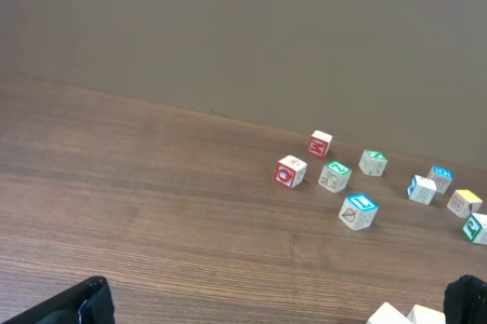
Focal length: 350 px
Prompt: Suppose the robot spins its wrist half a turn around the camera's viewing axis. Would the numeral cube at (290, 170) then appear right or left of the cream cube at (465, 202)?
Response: Right

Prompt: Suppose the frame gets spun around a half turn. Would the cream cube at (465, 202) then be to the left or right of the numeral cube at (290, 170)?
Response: Left

